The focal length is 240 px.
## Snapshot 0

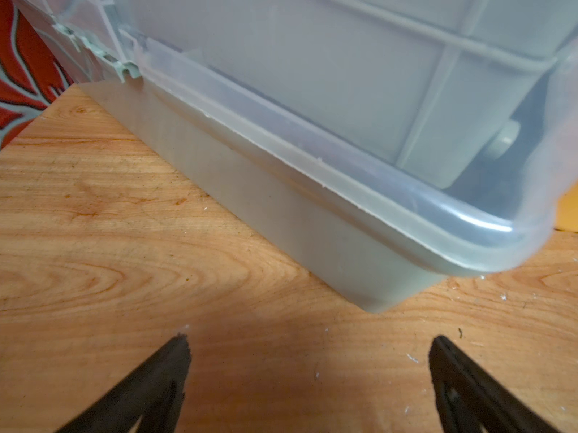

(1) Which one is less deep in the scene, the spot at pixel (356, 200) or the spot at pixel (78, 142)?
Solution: The spot at pixel (356, 200)
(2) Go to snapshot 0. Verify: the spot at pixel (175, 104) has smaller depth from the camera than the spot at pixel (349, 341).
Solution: Yes
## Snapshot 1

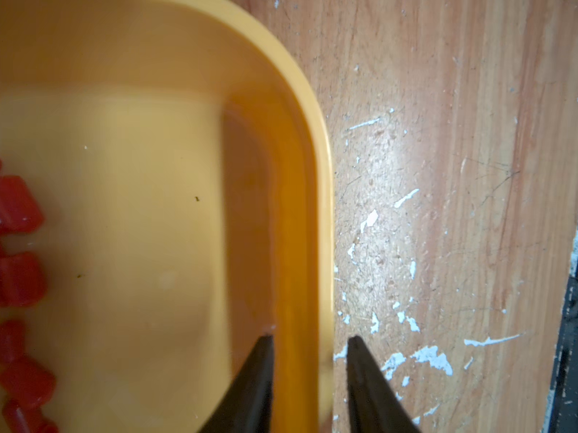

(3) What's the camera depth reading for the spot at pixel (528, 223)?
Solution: About 164mm
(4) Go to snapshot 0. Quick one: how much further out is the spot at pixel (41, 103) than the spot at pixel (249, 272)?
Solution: About 169mm
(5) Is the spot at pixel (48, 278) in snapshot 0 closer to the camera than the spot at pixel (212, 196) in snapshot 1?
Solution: No
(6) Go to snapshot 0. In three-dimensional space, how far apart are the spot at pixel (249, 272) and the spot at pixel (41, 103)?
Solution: About 394mm
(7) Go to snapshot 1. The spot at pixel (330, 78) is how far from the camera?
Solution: About 133mm
